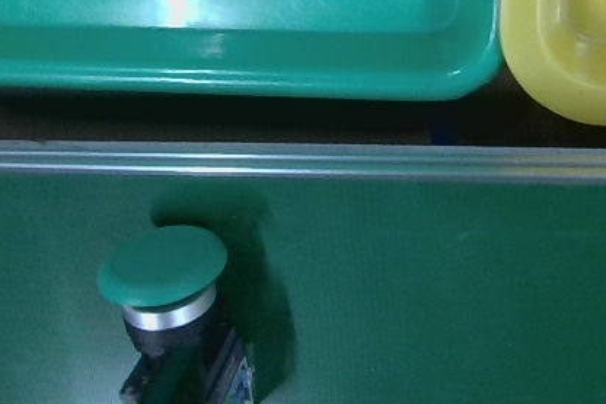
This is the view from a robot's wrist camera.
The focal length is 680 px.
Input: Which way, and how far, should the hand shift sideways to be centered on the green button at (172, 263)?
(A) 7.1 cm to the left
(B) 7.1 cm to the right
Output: (A) 7.1 cm to the left
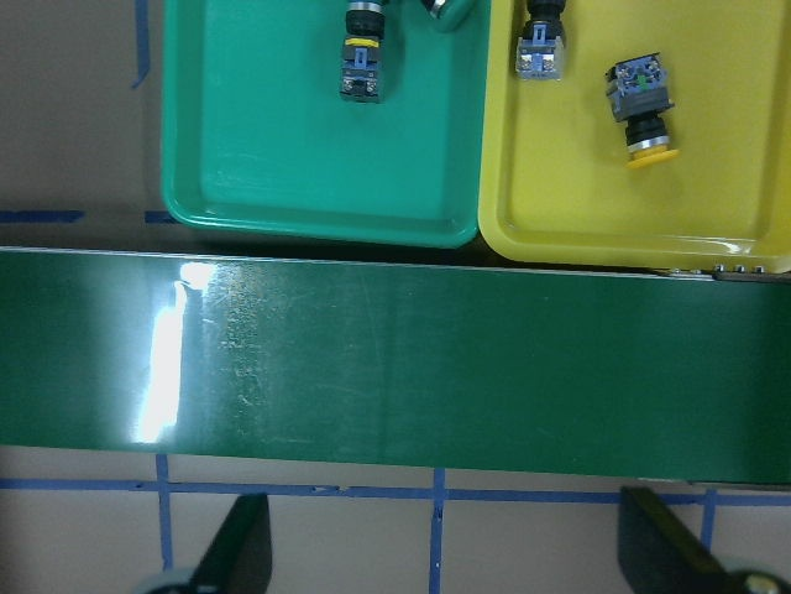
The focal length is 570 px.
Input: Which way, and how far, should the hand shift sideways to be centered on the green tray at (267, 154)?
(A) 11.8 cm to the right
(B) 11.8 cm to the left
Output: (B) 11.8 cm to the left
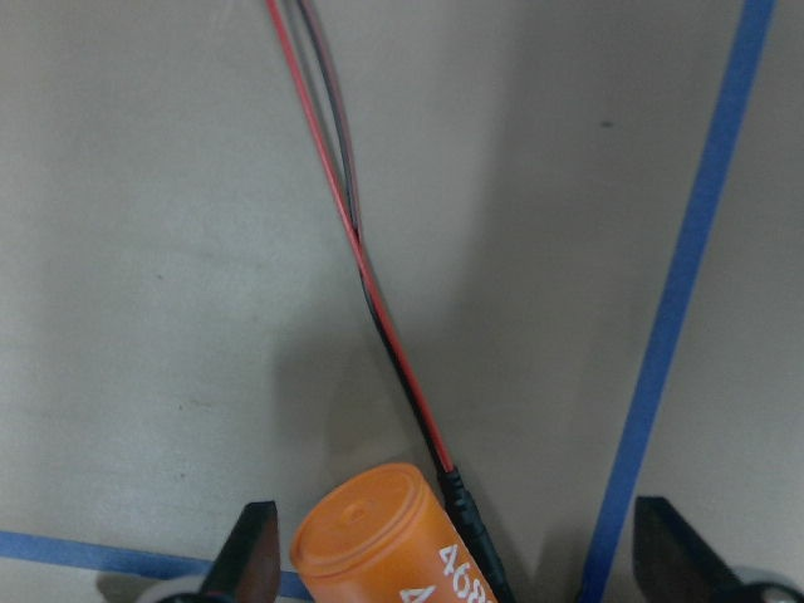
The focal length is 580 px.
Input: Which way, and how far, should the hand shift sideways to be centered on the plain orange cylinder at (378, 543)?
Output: 2.0 cm to the left
